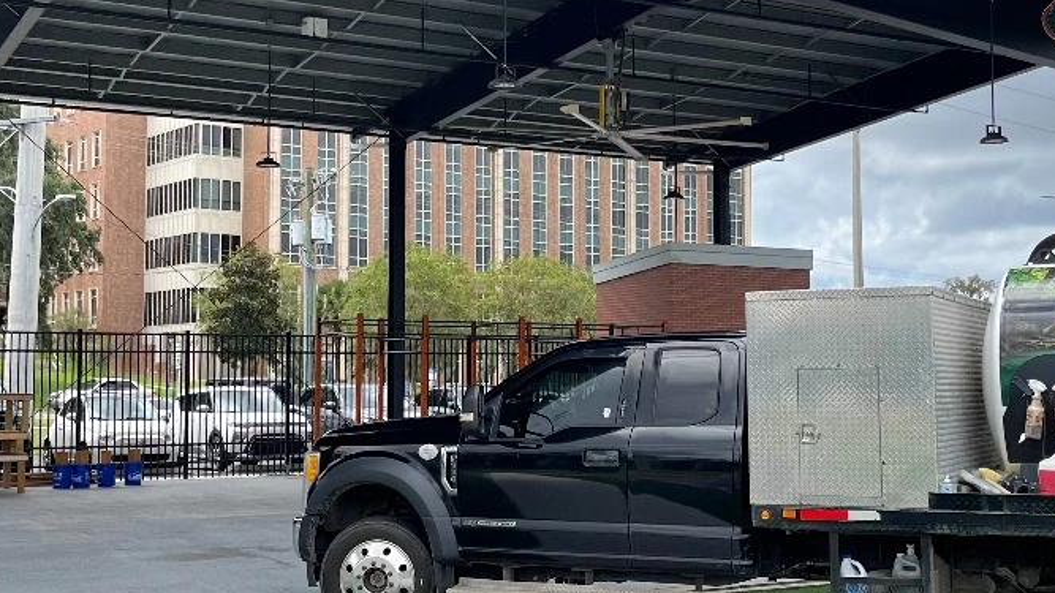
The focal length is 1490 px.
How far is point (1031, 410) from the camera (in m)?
9.195
